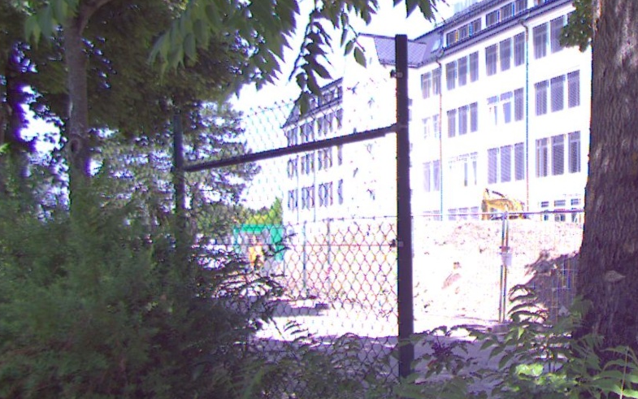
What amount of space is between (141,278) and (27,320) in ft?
2.98

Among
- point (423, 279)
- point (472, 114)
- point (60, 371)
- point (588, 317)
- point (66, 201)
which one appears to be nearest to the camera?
point (588, 317)

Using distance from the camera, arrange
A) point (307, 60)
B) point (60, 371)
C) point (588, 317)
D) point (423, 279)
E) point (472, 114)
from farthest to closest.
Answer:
point (472, 114) > point (423, 279) > point (60, 371) > point (588, 317) > point (307, 60)

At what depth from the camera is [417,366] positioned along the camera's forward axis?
9.41 metres

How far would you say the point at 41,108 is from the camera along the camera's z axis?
1455 cm

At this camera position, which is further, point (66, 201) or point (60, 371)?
point (66, 201)

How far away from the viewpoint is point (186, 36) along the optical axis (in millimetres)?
2375

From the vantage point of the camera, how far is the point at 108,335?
3707 millimetres

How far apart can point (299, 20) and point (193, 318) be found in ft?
7.21

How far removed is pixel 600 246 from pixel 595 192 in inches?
7.8

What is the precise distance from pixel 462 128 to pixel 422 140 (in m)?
7.51

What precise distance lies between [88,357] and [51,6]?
2023 mm

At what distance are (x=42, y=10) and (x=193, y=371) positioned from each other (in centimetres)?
284

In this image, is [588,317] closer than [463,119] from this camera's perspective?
Yes

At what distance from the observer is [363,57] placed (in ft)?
8.65

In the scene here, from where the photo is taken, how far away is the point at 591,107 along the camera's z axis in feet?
9.19

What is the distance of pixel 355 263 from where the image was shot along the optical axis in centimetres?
2192

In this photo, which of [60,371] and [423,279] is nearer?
[60,371]

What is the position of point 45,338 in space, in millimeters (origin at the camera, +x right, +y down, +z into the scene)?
(-1087, 554, 3570)

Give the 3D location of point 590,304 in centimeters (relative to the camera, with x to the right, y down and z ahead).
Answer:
(93, 35, 264)

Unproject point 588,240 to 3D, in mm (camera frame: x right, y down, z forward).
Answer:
(953, 134, 2725)

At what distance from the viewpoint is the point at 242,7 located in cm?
211

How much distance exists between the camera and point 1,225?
509 cm
